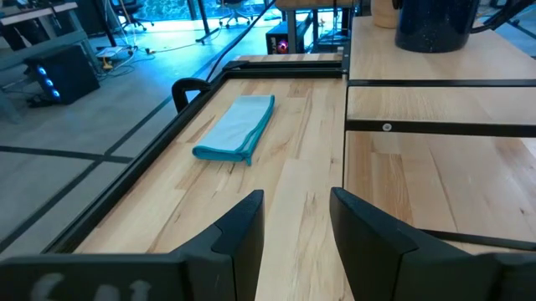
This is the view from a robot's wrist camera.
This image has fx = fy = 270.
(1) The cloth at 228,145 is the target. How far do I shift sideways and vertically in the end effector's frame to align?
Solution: The in-plane displacement from the gripper axis to the cloth at 228,145 amounts to 3.3 in left and 3.5 in down.
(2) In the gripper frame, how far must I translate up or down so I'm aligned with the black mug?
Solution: In the tool frame, the up-or-down offset from the tool line to the black mug is 3.4 in up.
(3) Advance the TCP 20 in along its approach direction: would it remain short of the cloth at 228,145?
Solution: no
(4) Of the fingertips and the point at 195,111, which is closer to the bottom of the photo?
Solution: The fingertips are closer to the bottom edge than the point at 195,111.
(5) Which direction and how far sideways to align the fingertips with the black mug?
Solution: The lateral move that lines the hand up with the black mug is 7.5 in right.
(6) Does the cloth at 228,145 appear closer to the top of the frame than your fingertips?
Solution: Yes.
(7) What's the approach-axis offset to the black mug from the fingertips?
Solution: Measured along the approach axis, the fingertips are short of the black mug by 10.5 in.
